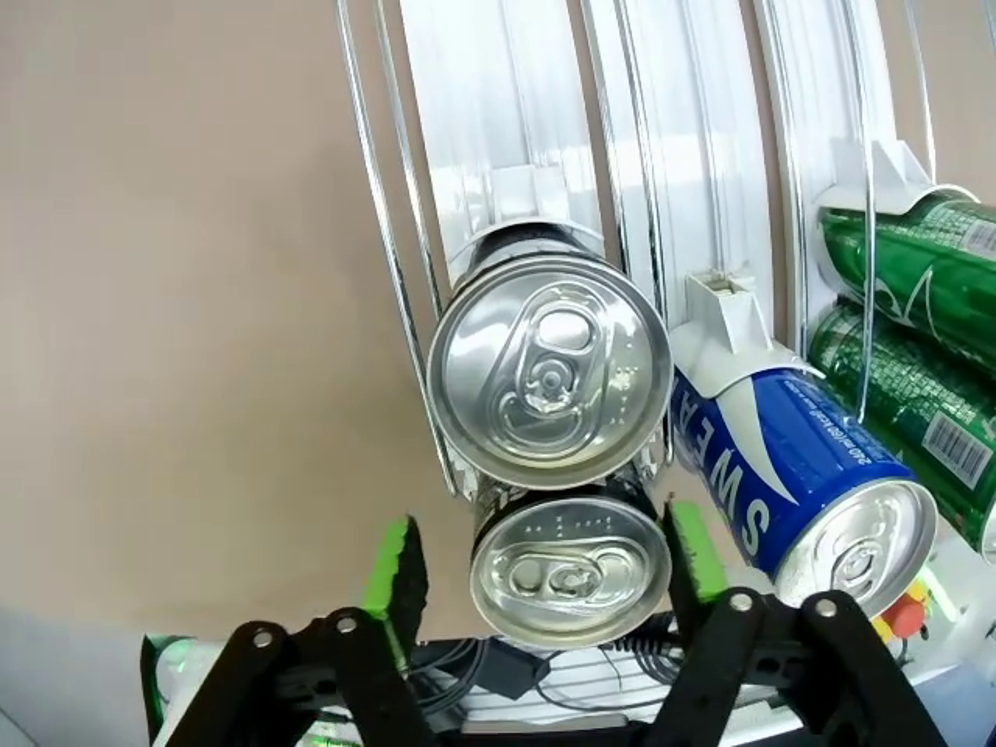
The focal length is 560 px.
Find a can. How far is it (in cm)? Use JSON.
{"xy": [551, 369], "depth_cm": 11.4}
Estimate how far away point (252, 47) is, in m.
0.194
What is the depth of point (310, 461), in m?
0.268
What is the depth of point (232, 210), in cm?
22.2
